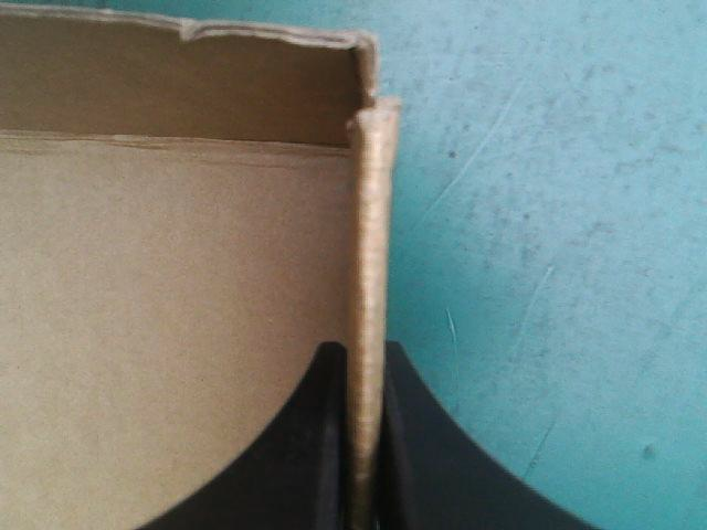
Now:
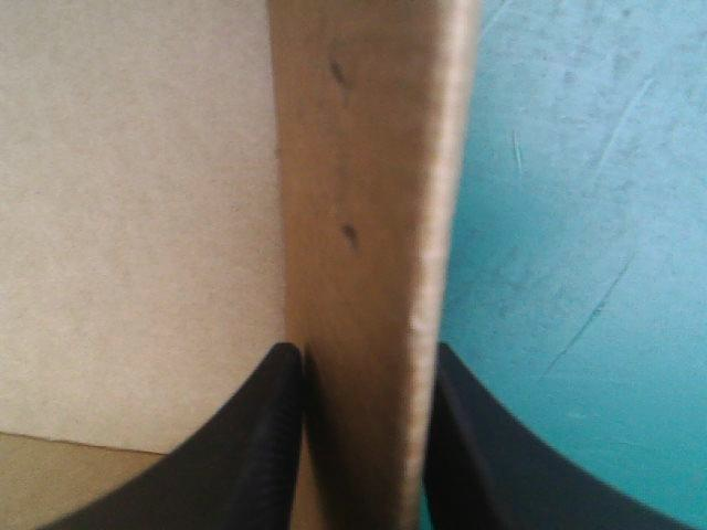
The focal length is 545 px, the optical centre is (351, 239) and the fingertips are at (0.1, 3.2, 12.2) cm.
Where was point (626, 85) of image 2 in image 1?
[534, 271]
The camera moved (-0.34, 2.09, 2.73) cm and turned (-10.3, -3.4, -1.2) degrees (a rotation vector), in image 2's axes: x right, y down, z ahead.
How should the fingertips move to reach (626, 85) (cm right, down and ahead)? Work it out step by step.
Same point in image 1: (534, 271)
Lens distortion: small
Without the rotation = (534, 271) rotated by (10.3, 3.4, 1.2) degrees = (572, 177)
Parallax in y = 177 - 85 = 92 px
Pixels from centre = 177 - 239 = -62 px
Depth = (focal length * move down - pixels from centre * move ahead) / parallax = (545 * 2.09 - (-62) * 2.73) / 92 = (1139.05 - (-169.26)) / 92 = 1308.31 / 92 = 14.2 cm
Right of the camera = (x - centre x) * depth / focal length = (626 - 351) * 14.2 / 545 = 7.2 cm
Down from the camera = (y - centre y) * depth / focal length = (85 - 239) * 14.2 / 545 = -4.0 cm
Offset = (right, down, depth) - fingertips = (7.2, -4.0, 14.2) - (0.1, 3.2, 12.2) = (7.1, -7.2, 2.0) cm
Between the fingers? no
